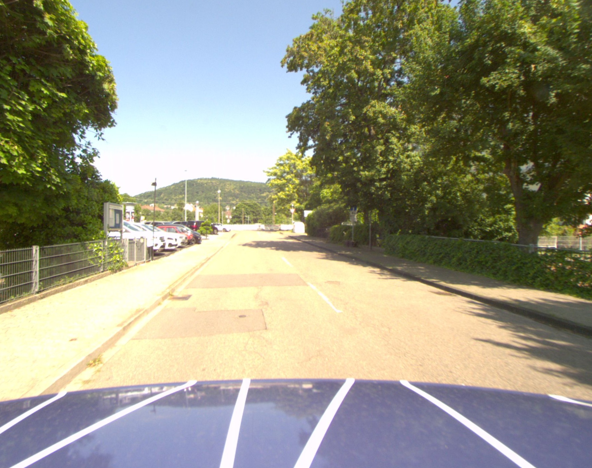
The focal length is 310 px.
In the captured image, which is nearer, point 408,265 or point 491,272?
point 491,272

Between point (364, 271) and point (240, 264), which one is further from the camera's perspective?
point (364, 271)

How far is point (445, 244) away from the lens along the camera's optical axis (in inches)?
652

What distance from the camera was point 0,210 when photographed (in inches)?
183

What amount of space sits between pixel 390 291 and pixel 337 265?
6524 mm

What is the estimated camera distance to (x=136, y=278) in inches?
330

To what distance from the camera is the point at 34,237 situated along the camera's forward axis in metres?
6.73

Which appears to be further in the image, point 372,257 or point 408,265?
point 372,257

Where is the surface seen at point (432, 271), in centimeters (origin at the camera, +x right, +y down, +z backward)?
(482, 136, -1227)

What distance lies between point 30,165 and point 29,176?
0.36m

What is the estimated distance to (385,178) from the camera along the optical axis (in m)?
14.8

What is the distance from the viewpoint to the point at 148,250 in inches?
430

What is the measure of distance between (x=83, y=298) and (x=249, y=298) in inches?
161

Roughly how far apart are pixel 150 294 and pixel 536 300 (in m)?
9.00

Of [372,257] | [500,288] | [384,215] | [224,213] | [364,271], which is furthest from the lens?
[224,213]

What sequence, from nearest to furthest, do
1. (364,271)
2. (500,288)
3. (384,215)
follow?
(500,288) < (364,271) < (384,215)

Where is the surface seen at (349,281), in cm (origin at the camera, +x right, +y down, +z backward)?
(186, 175, -1190)

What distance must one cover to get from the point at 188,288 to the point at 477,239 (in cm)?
1365

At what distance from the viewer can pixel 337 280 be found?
39.5 feet

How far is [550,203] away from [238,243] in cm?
1933

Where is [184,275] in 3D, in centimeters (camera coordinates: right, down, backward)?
(-359, 132, -937)

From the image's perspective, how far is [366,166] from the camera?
1456 cm

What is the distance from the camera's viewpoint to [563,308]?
7685 millimetres
